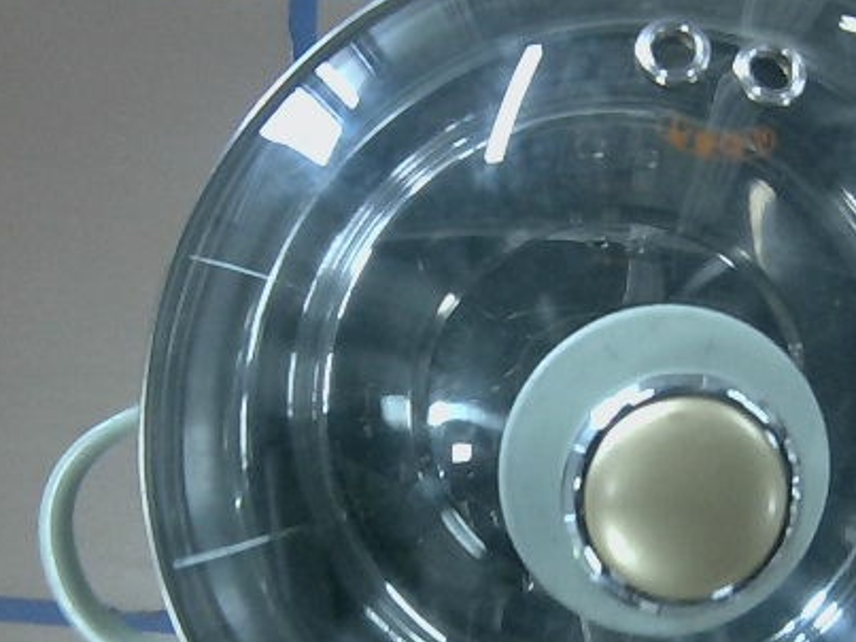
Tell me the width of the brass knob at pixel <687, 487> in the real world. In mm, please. 38 mm
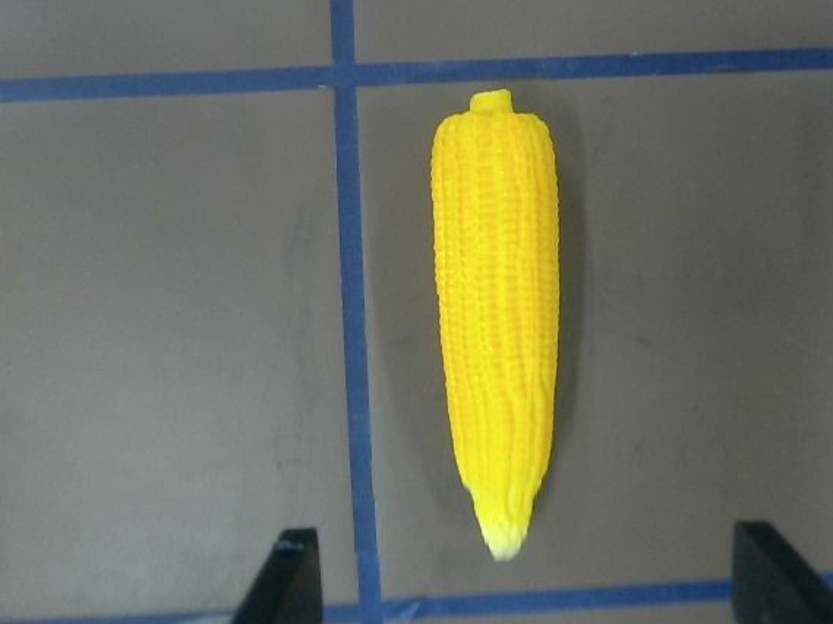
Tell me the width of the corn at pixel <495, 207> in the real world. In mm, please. 46 mm
